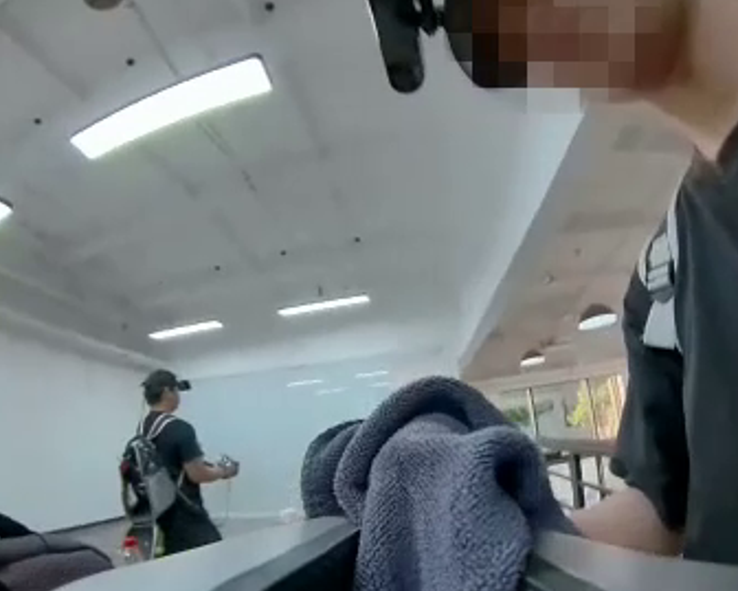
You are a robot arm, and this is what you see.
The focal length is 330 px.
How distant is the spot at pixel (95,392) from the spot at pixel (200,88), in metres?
Estimated: 4.62 m.
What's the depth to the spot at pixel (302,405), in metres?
Its depth is about 5.02 m.
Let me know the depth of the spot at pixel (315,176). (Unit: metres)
It's 3.31 m away.
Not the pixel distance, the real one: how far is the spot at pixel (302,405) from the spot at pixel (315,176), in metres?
Roughly 3.41 m.
